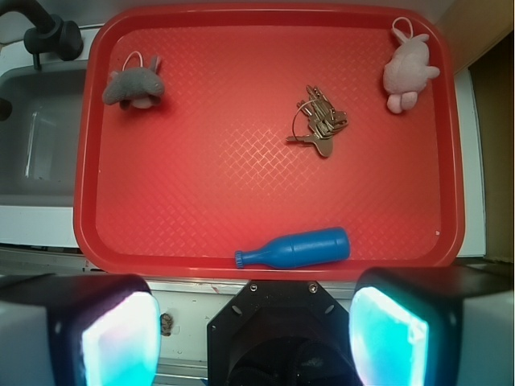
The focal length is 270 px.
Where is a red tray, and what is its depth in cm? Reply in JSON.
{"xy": [241, 201], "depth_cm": 28.2}
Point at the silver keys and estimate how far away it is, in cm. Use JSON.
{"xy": [319, 121], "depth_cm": 28.4}
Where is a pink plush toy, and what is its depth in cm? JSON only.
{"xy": [407, 67], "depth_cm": 25.4}
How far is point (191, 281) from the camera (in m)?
0.278
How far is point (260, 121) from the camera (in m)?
0.289
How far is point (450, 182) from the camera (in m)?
0.268
